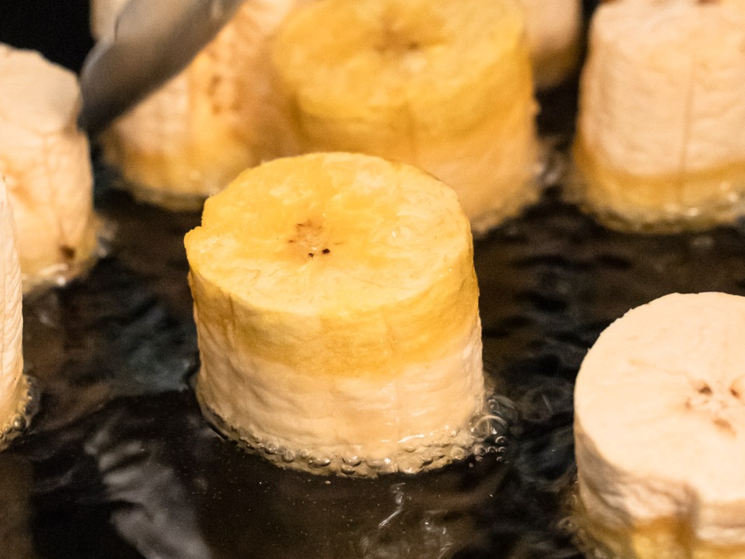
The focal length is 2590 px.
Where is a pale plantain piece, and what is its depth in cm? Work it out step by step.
Location: (337, 316)
Endpoints: (279, 159), (398, 469)
Size in the image = sqrt((398 - 279)**2 + (469 - 159)**2) = 332 px
Actual size ~ 4.2 cm
Depth = focal length * actual size / size in the image = 2590 * 4.2 / 332 = 32.8 cm
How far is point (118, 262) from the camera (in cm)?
37.2
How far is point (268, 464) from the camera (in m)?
0.336
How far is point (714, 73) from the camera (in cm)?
36.5
